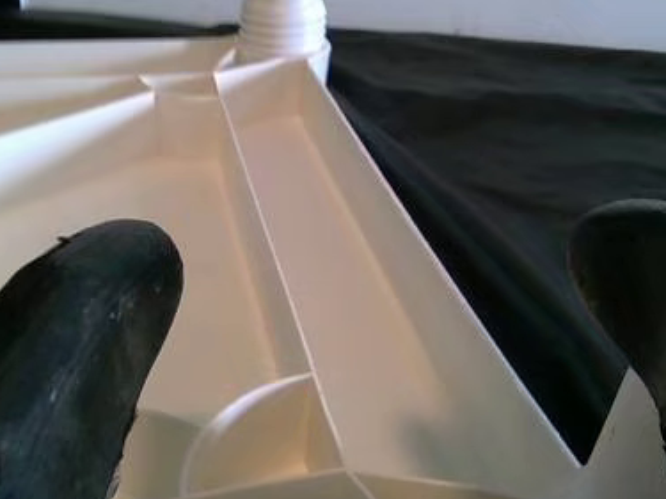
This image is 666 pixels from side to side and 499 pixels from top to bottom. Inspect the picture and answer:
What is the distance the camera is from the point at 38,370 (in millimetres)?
65

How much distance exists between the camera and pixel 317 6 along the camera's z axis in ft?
1.435

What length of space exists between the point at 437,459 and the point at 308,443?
0.038 m

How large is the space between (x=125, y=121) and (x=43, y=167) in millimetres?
40

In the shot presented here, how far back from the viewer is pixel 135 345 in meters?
0.080

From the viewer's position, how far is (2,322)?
0.224 ft

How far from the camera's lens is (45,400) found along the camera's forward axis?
2.52 inches

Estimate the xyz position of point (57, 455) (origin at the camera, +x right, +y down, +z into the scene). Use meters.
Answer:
(-0.024, 0.018, 0.065)

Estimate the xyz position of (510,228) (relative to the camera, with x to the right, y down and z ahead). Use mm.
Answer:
(83, -10, 334)

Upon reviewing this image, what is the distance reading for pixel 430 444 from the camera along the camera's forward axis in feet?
0.617

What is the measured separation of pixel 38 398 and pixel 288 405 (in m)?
0.101

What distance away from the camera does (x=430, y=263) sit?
0.780ft

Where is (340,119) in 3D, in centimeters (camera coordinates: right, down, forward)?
(0.3, -6.1, 33.1)

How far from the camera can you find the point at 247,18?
429mm

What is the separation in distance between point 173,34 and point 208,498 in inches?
17.06

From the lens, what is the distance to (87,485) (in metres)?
0.071
